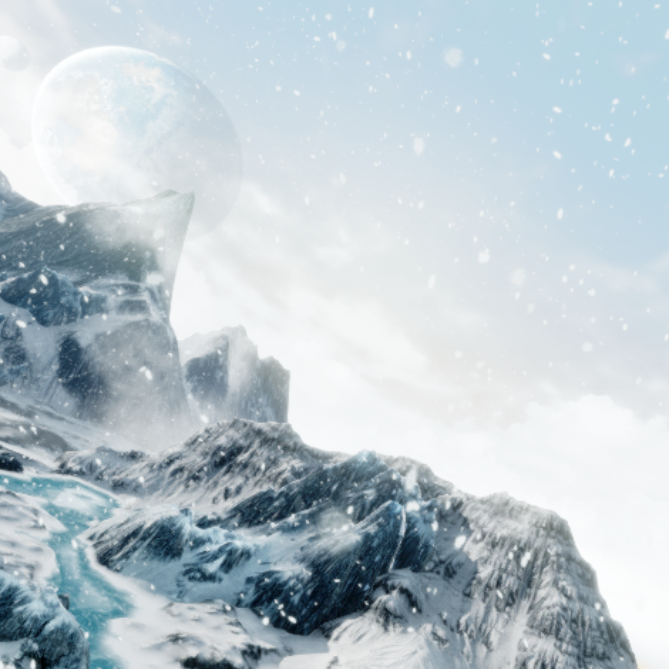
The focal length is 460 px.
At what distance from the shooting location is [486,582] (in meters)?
13.2

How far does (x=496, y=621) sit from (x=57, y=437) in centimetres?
1942

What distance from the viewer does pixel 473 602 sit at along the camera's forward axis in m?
12.9

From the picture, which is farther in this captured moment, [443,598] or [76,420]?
[76,420]

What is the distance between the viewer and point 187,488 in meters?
19.4

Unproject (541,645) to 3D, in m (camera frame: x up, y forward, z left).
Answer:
(-7.87, 11.47, -5.27)

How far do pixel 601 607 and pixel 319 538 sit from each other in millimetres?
8516

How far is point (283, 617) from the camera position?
11.2 metres

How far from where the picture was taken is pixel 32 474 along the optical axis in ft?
52.4

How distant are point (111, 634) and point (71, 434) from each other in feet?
70.4

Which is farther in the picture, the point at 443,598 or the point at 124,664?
the point at 443,598

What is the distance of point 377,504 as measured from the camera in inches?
624

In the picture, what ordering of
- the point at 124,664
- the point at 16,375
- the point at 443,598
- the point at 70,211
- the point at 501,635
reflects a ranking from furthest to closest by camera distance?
the point at 70,211 → the point at 16,375 → the point at 443,598 → the point at 501,635 → the point at 124,664

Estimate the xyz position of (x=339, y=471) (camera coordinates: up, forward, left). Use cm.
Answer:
(-517, 1729, -23)

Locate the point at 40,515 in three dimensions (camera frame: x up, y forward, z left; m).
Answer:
(-4.58, 12.05, 7.37)

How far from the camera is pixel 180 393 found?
4692cm

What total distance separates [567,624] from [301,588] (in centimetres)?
709

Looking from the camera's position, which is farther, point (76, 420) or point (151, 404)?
point (151, 404)

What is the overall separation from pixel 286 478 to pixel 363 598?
7.77 m

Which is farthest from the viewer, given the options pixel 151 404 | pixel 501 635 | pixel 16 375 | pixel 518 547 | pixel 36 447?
pixel 151 404

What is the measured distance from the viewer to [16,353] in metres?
34.9

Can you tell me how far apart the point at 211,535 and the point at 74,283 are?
45.1 meters

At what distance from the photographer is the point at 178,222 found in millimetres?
69332
